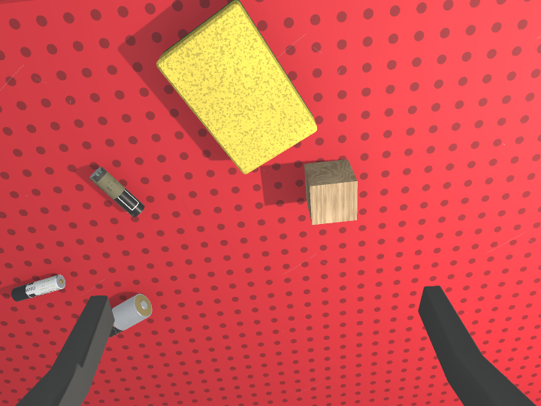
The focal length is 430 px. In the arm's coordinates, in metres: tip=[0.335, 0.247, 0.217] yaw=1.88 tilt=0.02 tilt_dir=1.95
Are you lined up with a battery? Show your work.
Battery: at (117, 192)
Spot straight below the gripper: (255, 101)
Offset right in the picture ≈ -0.120 m
Offset up in the picture ≈ -0.079 m
Picture right, in the arm's axes = (cos(yaw), sin(yaw)) = (cos(1.88), sin(1.88)) = (-0.304, 0.953)
Picture up, in the arm's axes = (-sin(yaw), cos(yaw)) = (-0.953, -0.304)
Move = offset right · picture right + offset up · picture up = -0.120 · (-0.304, 0.953) + (-0.079) · (-0.953, -0.304) = (0.112, -0.090) m
Goal = tip + move = (0.335, 0.247) + (0.112, -0.090) = (0.447, 0.157) m
Length of the move = √(0.112² + (-0.090)²) = 0.144 m
Lined up (within 0.02 m)? 0.144 ≥ 0.02, so no
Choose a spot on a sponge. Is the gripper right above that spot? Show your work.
Sponge: at (237, 88)
Spot straight below the gripper: (255, 101)
Offset right in the picture ≈ -0.012 m
Offset up in the picture ≈ 0.010 m
Picture right, in the arm's axes = (cos(yaw), sin(yaw)) = (cos(1.88), sin(1.88)) = (-0.304, 0.953)
Picture up, in the arm's axes = (-sin(yaw), cos(yaw)) = (-0.953, -0.304)
Move = offset right · picture right + offset up · picture up = -0.012 · (-0.304, 0.953) + 0.010 · (-0.953, -0.304) = (-0.006, -0.014) m
Goal = tip + move = (0.335, 0.247) + (-0.006, -0.014) = (0.329, 0.233) m
Length of the move = √((-0.006)² + (-0.014)²) = 0.015 m
Lined up (within 0.02 m)? 0.015 < 0.02, so yes
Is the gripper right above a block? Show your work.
Block: at (330, 192)
Spot straight below the gripper: (255, 101)
Offset right in the picture ≈ 0.058 m
Offset up in the picture ≈ -0.073 m
Picture right, in the arm's axes = (cos(yaw), sin(yaw)) = (cos(1.88), sin(1.88)) = (-0.304, 0.953)
Picture up, in the arm's axes = (-sin(yaw), cos(yaw)) = (-0.953, -0.304)
Move = offset right · picture right + offset up · picture up = 0.058 · (-0.304, 0.953) + (-0.073) · (-0.953, -0.304) = (0.052, 0.077) m
Goal = tip + move = (0.335, 0.247) + (0.052, 0.077) = (0.387, 0.324) m
Length of the move = √(0.052² + 0.077²) = 0.093 m
Lined up (within 0.02 m)? 0.093 ≥ 0.02, so no
